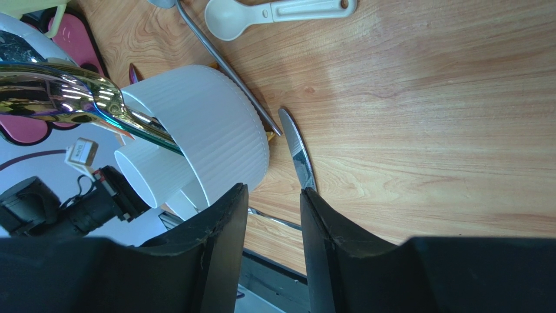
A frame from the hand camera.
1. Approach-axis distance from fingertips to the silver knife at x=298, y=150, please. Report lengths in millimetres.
89 millimetres forward.
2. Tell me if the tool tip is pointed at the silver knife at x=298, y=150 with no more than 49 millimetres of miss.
No.
